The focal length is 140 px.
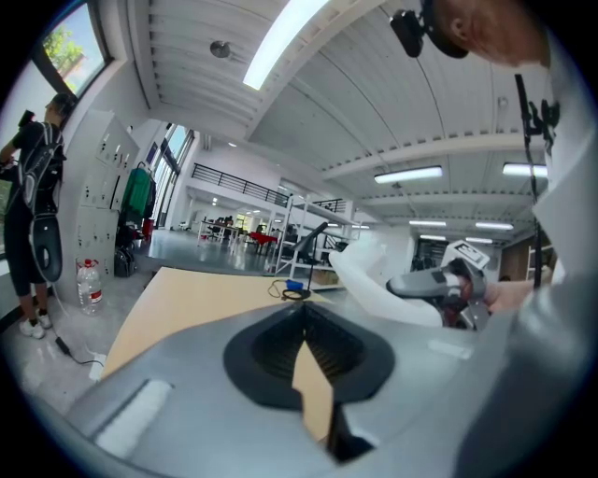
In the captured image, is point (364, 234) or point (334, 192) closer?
point (334, 192)

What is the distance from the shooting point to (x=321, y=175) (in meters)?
2.83

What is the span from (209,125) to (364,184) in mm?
3159

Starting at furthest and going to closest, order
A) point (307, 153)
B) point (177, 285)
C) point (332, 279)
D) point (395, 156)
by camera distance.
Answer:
point (332, 279)
point (307, 153)
point (395, 156)
point (177, 285)

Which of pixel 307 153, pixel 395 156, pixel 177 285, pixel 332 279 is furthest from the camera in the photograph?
pixel 332 279

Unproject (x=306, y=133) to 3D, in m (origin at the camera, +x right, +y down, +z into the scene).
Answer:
(0.088, -1.488, 1.793)

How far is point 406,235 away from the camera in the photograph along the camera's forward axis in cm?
450.2

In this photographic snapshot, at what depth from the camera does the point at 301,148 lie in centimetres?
221.6

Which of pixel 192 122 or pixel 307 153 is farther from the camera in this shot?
pixel 307 153

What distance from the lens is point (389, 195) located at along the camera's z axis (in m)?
3.11

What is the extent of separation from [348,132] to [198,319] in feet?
7.54

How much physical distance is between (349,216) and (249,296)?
3395 mm

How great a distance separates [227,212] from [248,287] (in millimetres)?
6018

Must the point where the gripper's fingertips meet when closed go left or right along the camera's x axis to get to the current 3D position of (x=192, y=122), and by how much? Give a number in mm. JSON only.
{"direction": "left", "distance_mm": 1627}

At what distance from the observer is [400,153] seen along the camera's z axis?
1522mm

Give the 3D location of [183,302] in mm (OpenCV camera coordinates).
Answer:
(-444, 259, 411)

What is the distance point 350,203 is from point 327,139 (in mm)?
2023

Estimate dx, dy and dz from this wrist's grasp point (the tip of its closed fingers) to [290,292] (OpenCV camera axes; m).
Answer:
(-0.070, 0.283, 0.668)

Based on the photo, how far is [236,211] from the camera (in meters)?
5.91

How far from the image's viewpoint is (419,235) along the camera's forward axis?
182.12 inches

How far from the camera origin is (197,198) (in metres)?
5.13

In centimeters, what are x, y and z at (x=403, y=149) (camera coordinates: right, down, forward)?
(138.7, -115.6, 149.0)

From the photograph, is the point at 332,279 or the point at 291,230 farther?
the point at 291,230

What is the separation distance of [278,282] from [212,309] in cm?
49.7

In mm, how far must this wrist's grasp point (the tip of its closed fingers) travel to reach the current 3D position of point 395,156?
2264

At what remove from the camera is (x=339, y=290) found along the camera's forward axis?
298.9 cm

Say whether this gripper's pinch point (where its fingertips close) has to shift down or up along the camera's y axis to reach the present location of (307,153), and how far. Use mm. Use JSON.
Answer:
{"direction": "up", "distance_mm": 1512}
